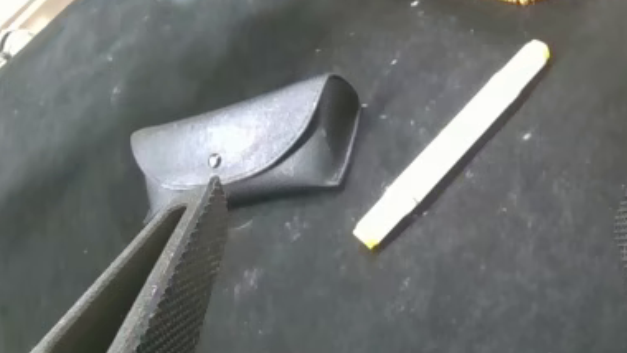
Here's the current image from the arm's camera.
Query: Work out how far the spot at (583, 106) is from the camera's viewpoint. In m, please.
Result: 0.275 m
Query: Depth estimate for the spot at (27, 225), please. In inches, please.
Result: 19.9 in
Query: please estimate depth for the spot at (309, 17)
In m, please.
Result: 0.457 m
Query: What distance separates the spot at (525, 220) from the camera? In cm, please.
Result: 25.8 cm
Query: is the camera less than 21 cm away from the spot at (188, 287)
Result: Yep
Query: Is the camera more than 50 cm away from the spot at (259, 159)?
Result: Nope
